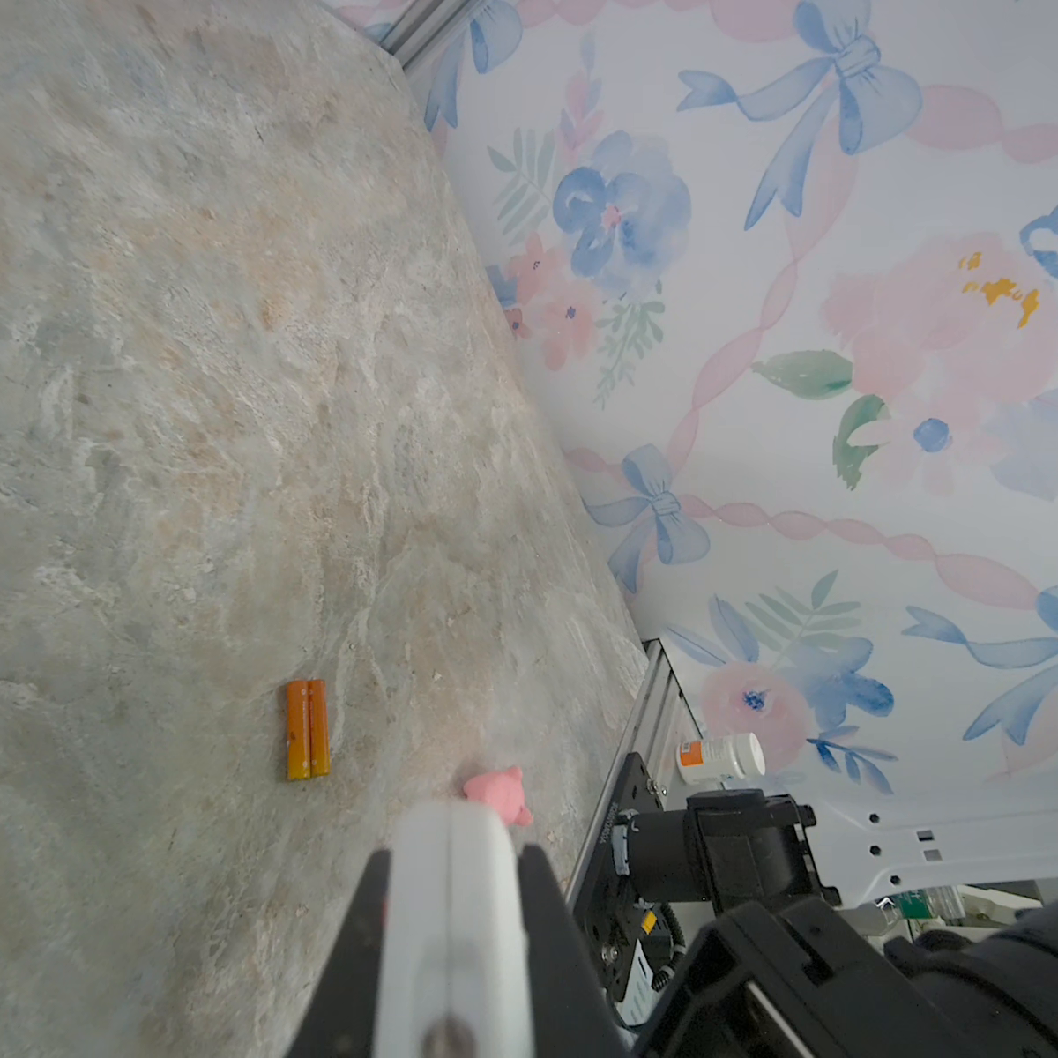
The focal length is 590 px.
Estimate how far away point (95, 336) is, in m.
0.266
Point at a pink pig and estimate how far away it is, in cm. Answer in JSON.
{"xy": [497, 787], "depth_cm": 36.5}
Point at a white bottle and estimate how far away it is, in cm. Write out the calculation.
Pixel: (715, 758)
Edge pixels: (678, 766), (762, 754)
Size in the image = √((762 − 678)² + (766 − 754)²) = 85 px
Physical size ≈ 8.6 cm
Distance from the camera = focal length × physical size ÷ size in the image = 590 × 8.6 ÷ 85 = 59.7 cm
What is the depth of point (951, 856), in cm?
36.5
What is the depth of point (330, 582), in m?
0.335
